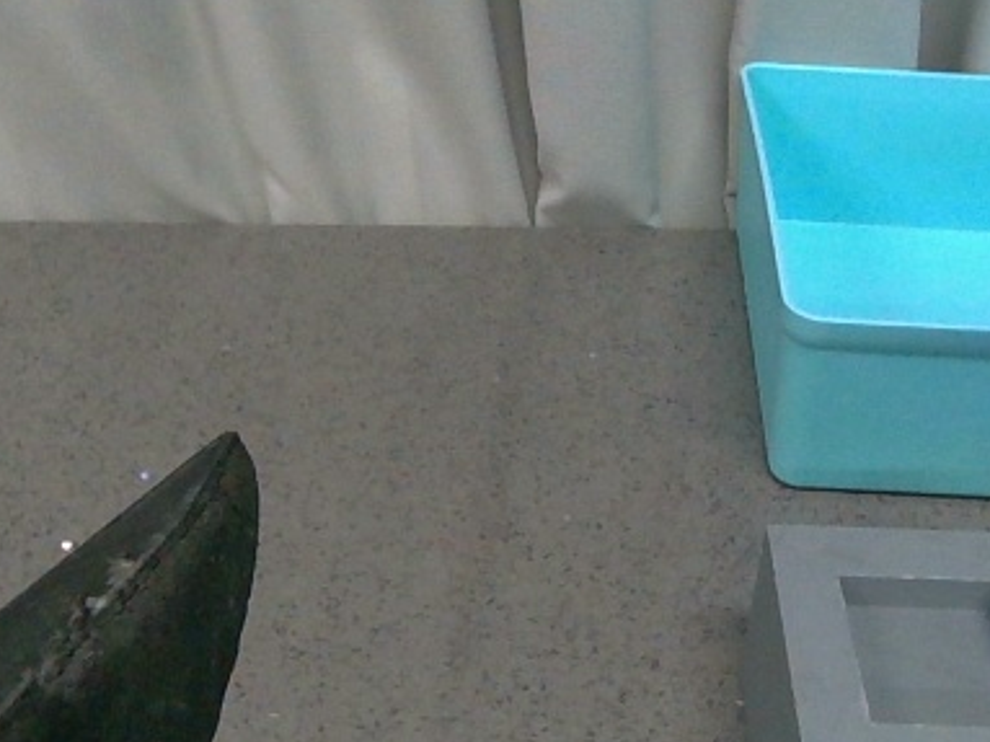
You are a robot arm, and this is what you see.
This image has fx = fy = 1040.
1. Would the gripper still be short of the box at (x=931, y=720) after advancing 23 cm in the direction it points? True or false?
False
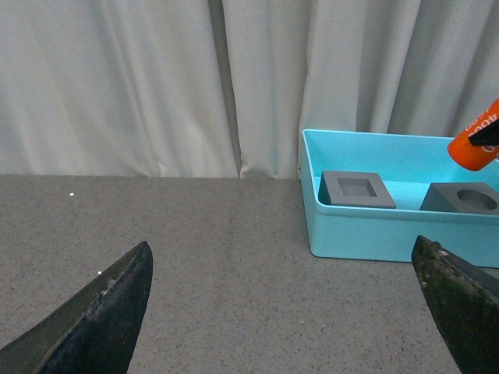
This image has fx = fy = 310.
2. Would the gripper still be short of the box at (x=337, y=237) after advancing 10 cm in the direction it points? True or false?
True
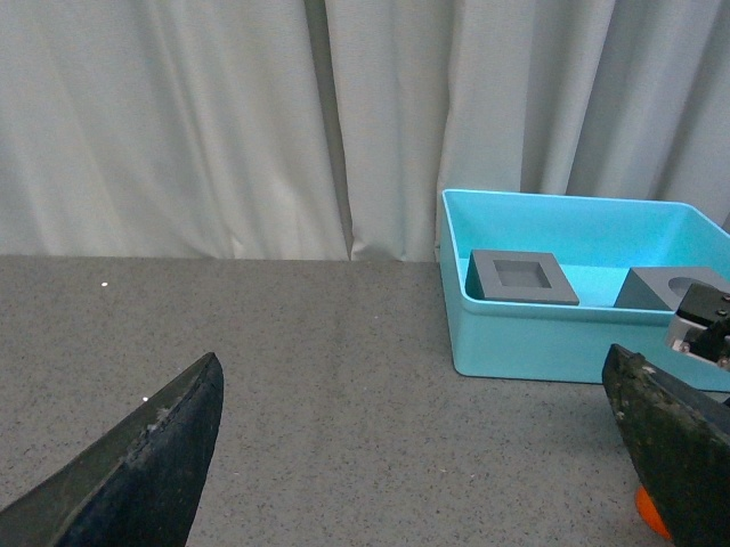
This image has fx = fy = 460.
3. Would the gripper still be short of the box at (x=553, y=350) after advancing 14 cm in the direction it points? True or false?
True
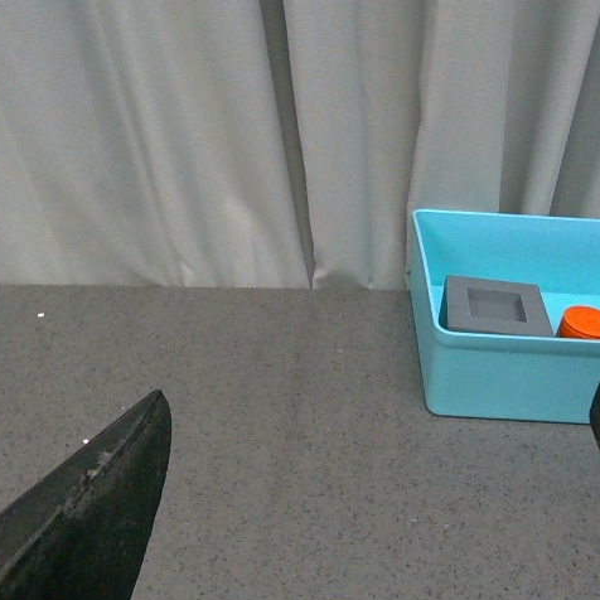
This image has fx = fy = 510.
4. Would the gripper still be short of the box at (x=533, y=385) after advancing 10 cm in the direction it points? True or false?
True
